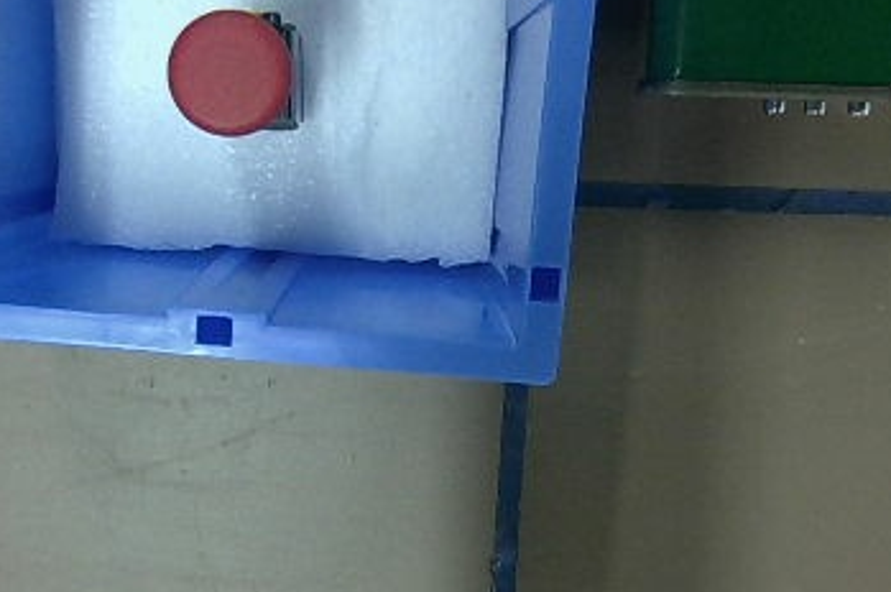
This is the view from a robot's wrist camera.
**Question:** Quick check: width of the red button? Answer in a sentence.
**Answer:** I'd put it at 1.5 inches.

